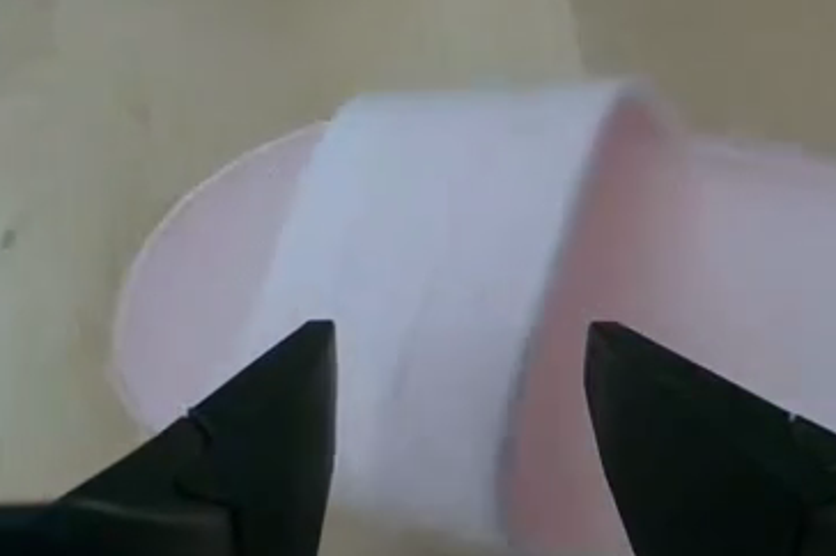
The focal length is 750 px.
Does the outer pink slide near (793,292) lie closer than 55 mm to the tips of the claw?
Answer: No.
